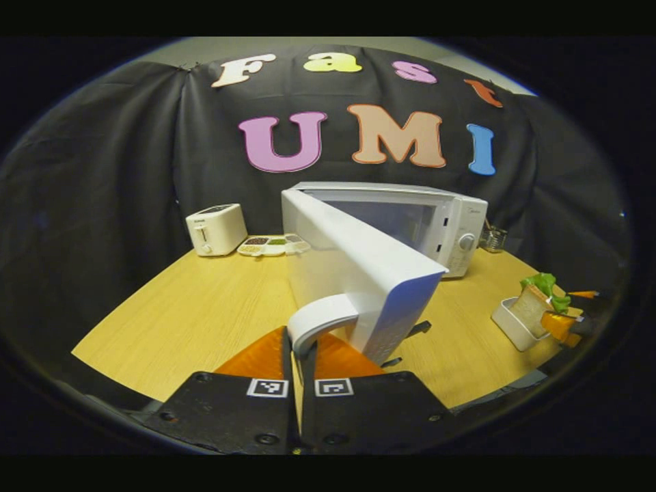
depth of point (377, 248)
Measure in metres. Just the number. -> 0.121
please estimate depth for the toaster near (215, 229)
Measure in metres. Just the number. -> 0.537
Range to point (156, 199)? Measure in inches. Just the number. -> 23.5
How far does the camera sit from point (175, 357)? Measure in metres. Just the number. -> 0.223
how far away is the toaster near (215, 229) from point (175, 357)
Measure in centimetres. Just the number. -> 40.6
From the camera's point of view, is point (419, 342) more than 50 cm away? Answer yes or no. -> No
